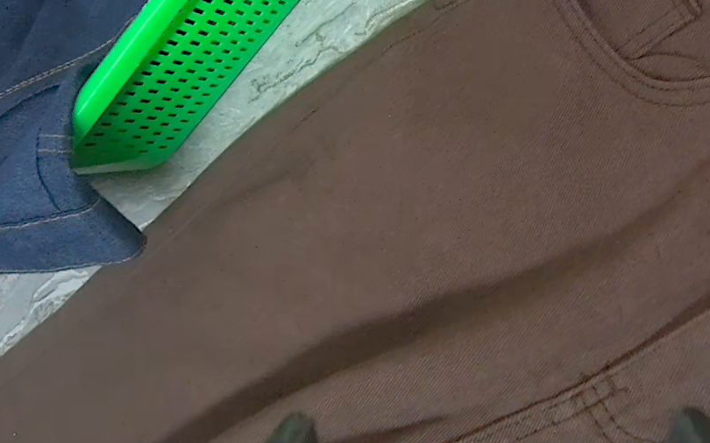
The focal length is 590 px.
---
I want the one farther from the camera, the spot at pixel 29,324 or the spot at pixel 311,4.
The spot at pixel 29,324.
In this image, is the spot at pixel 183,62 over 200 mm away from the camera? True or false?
True.
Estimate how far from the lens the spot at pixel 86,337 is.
456 mm.
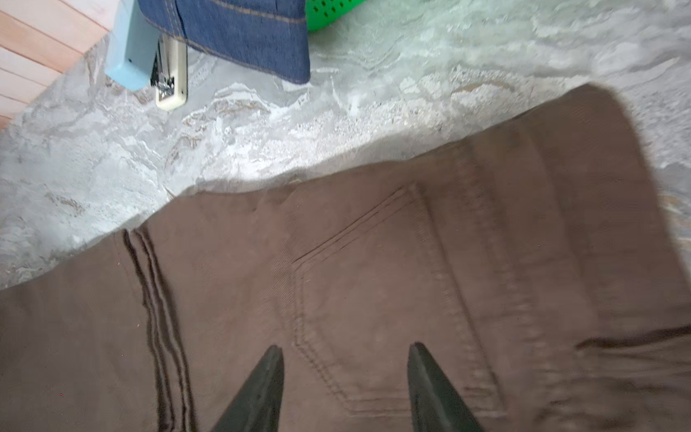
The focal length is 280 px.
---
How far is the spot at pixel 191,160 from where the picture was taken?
303 mm.
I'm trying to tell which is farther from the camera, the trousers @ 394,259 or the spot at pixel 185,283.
The spot at pixel 185,283.
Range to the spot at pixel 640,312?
143 mm.
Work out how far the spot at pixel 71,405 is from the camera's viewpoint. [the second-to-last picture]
457 mm.
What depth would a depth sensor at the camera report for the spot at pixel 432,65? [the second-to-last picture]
295 mm.
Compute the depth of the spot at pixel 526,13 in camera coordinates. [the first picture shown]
262 mm.
